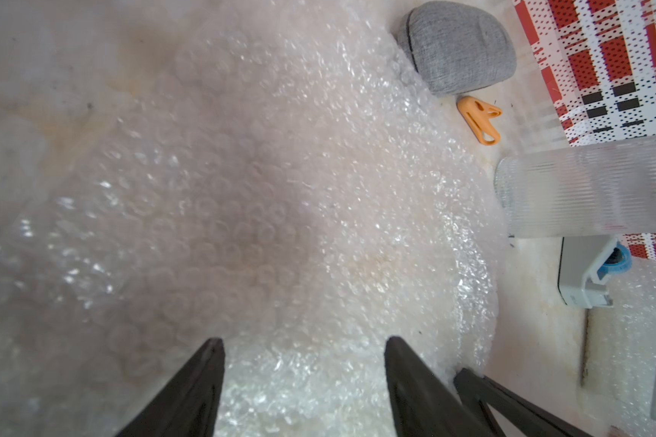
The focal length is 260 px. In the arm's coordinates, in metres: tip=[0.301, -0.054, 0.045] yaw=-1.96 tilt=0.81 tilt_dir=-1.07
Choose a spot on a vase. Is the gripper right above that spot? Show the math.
Vase: at (580, 195)
Going straight down, the gripper lands at: (263, 327)
Error right in the image ~ 0.286 m
Error up in the image ~ 0.077 m
Image right, in the arm's axes = (cos(yaw), sin(yaw)) = (cos(-1.96), sin(-1.96)) = (-0.379, -0.925)
Image up, in the arm's axes = (-sin(yaw), cos(yaw)) = (0.925, -0.379)
Move = error right * image right + error up * image up = 0.286 * (-0.379, -0.925) + 0.077 * (0.925, -0.379) = (-0.037, -0.294) m
New position = tip + move = (0.301, -0.054) + (-0.037, -0.294) = (0.264, -0.348) m
Distance to move = sqrt((-0.037)**2 + (-0.294)**2) = 0.296 m
Lined up (within 0.02 m)? 0.296 >= 0.02, so no
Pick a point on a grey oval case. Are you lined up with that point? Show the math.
Grey oval case: at (455, 47)
Going straight down, the gripper lands at: (263, 327)
Error right in the image ~ 0.122 m
Error up in the image ~ 0.163 m
Image right, in the arm's axes = (cos(yaw), sin(yaw)) = (cos(-1.96), sin(-1.96)) = (-0.379, -0.925)
Image up, in the arm's axes = (-sin(yaw), cos(yaw)) = (0.925, -0.379)
Move = error right * image right + error up * image up = 0.122 * (-0.379, -0.925) + 0.163 * (0.925, -0.379) = (0.105, -0.175) m
New position = tip + move = (0.301, -0.054) + (0.105, -0.175) = (0.406, -0.229) m
Distance to move = sqrt(0.105**2 + (-0.175)**2) = 0.204 m
Lined up (within 0.02 m)? 0.204 >= 0.02, so no
